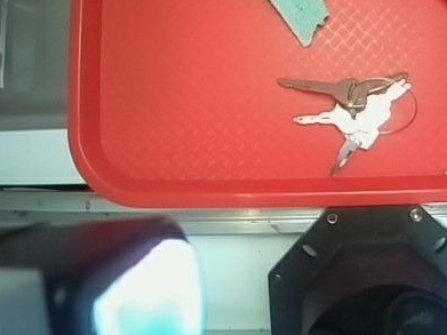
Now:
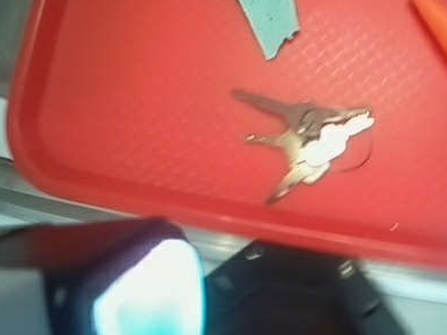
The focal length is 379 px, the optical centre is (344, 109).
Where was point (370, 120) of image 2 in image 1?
[408, 84]
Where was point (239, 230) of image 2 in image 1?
[311, 203]
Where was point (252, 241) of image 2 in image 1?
[324, 210]
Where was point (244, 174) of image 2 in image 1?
[304, 153]
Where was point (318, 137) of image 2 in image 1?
[364, 108]
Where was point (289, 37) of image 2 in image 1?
[321, 22]
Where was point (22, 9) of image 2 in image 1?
[54, 41]
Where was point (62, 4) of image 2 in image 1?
[97, 28]
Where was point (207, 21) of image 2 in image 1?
[242, 21]
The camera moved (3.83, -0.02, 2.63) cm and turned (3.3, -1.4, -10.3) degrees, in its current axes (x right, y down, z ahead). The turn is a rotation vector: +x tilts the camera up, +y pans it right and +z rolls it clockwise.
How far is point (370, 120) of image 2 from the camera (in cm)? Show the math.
Same point in image 1: (408, 84)
Lens distortion: small
Without the rotation = (408, 84) rotated by (-3.3, 1.4, 10.3) degrees = (419, 118)
Disparity in x = 419 - 370 = 49 px
Pixels from centre = 419 - 344 = 75 px
Depth = (focal length · move right - pixels from centre · move ahead) / disparity = (379 · 3.83 - 75 · 2.63) / 49 = (1451.57 - 197.25) / 49 = 1254.32 / 49 = 25.6 cm
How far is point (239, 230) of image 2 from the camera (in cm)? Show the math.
Same point in image 1: (311, 203)
Lens distortion: small
Without the rotation = (311, 203) rotated by (-3.3, 1.4, 10.3) degrees = (301, 219)
Disparity in x = 301 - 239 = 62 px
Pixels from centre = 301 - 344 = -43 px
Depth = (focal length · move right - pixels from centre · move ahead) / disparity = (379 · 3.83 - (-43) · 2.63) / 62 = (1451.57 - (-113.09)) / 62 = 1564.66 / 62 = 25.2 cm
